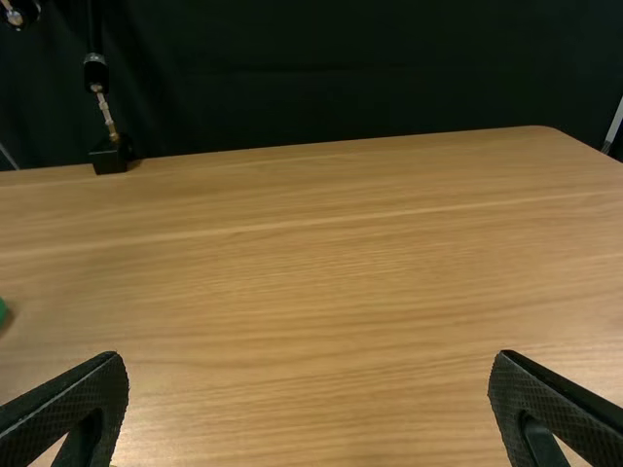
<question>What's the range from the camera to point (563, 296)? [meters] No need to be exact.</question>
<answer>Looks like 0.31m.</answer>
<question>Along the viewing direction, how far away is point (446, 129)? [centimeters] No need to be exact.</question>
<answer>73cm or so.</answer>
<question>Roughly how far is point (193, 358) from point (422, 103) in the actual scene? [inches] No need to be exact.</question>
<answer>The distance is about 24in.</answer>
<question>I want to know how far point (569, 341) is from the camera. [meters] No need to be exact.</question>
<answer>Around 0.27m.</answer>
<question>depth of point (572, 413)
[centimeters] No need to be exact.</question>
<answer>It's 6cm away.</answer>
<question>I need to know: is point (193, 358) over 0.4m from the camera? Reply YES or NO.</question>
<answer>NO.</answer>
